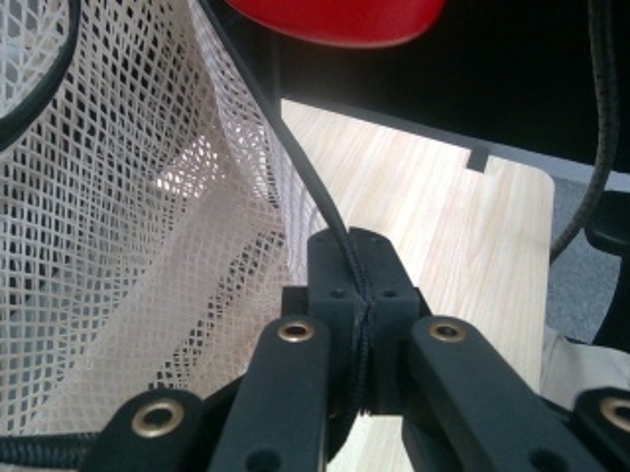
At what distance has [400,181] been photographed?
19.02 inches

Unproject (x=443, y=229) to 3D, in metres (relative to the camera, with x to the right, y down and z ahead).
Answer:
(0.130, -0.007, 0.437)

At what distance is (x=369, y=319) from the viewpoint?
82 mm

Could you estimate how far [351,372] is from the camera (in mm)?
80

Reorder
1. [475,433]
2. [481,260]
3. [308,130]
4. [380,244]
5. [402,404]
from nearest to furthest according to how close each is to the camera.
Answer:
[475,433] → [402,404] → [380,244] → [481,260] → [308,130]

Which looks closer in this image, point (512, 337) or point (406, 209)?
point (512, 337)

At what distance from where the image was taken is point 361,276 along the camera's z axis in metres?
0.09

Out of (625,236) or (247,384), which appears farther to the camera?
(625,236)

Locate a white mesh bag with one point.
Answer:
(83, 244)

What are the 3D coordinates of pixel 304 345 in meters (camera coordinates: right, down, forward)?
(-0.002, 0.018, 0.069)

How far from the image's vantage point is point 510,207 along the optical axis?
1.523 ft

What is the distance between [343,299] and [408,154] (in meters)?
0.46

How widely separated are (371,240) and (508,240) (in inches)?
14.31

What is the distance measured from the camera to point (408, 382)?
0.08m

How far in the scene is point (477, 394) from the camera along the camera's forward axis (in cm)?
5.8

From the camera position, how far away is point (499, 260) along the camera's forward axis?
413 millimetres

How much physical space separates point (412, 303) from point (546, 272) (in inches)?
14.96

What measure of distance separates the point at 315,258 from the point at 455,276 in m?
0.33
